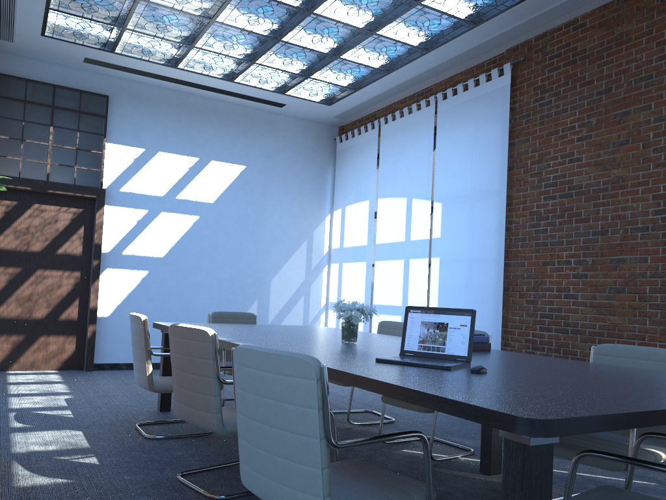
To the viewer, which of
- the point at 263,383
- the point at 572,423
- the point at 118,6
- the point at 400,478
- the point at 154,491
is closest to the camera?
the point at 572,423

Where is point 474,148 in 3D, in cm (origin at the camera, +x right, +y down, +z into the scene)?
(164, -144, 670)

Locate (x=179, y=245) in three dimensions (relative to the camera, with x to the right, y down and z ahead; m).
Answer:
(-2.21, -0.40, 8.31)

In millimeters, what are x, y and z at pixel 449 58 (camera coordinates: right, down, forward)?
(1369, -2516, 6758)

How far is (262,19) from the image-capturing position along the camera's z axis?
608 cm

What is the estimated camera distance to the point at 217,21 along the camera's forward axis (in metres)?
6.16

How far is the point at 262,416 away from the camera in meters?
2.03

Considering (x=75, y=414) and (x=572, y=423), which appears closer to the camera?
(x=572, y=423)

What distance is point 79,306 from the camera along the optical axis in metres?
7.69

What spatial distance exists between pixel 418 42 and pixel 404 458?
4560mm

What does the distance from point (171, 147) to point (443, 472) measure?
624 centimetres

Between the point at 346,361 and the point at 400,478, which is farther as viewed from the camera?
the point at 346,361

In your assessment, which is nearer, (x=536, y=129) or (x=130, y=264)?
(x=536, y=129)

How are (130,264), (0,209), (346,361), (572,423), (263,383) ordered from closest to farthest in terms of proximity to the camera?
(572,423), (263,383), (346,361), (0,209), (130,264)

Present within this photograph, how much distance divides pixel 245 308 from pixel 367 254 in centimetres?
204

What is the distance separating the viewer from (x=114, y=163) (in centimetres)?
788

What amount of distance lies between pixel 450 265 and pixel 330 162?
11.5 ft

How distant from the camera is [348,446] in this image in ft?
6.19

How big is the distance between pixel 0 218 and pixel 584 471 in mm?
7069

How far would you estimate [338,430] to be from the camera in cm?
488

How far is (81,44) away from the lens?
22.7ft

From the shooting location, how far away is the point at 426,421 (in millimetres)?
5449

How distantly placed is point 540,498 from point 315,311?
307 inches
